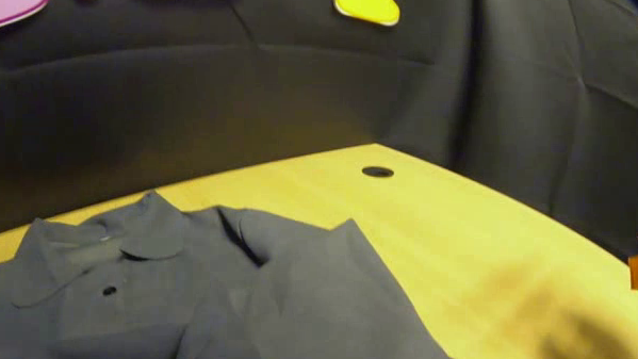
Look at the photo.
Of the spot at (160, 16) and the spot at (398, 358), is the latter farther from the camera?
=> Nope.
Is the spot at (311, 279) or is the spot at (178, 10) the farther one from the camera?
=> spot at (178, 10)
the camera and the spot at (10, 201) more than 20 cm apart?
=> Yep.
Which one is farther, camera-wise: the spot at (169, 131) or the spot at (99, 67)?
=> spot at (169, 131)
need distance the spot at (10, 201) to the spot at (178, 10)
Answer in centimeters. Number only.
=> 37.5
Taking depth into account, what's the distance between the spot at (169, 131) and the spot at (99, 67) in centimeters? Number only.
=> 14.6
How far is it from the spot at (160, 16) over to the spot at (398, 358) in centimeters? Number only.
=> 46.2
